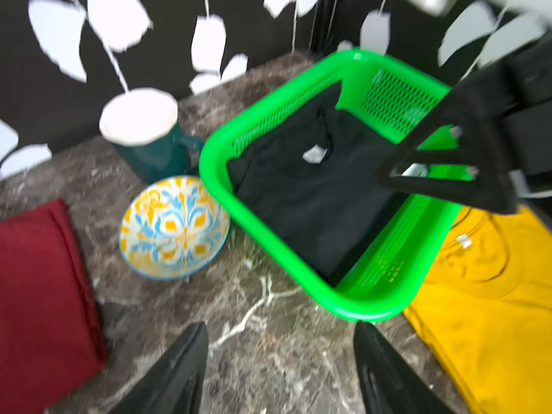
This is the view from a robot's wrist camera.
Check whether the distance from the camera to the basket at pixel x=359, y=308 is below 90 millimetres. No
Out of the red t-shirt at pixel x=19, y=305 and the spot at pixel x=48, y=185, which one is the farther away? The spot at pixel x=48, y=185
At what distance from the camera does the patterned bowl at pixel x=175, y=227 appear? 311 millimetres
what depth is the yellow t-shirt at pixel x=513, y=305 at 292 millimetres
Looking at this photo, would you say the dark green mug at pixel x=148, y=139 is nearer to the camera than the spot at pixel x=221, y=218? Yes
